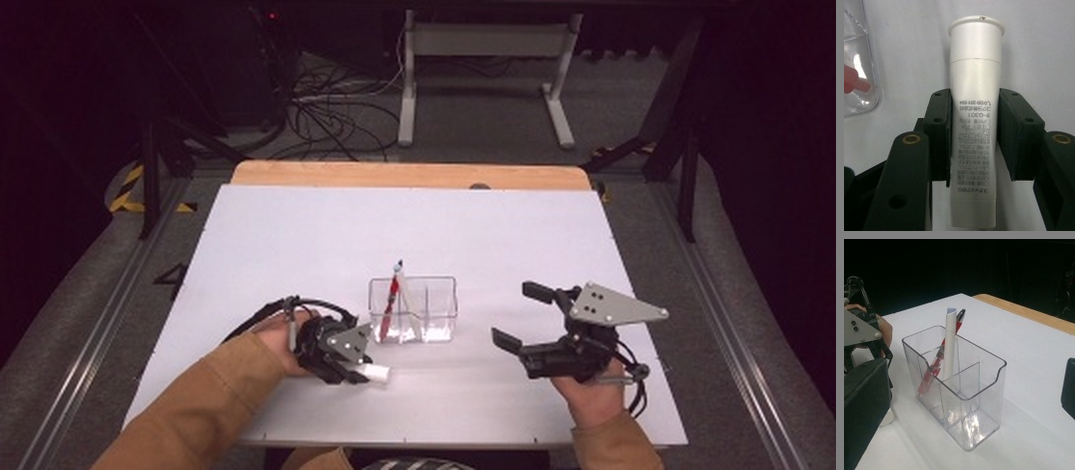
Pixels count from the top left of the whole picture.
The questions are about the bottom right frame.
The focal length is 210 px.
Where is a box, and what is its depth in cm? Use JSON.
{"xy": [976, 398], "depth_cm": 20.2}
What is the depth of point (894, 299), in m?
1.175
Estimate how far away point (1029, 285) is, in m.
1.635
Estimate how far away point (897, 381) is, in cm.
35.9
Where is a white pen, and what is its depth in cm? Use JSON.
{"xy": [949, 346], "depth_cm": 25.5}
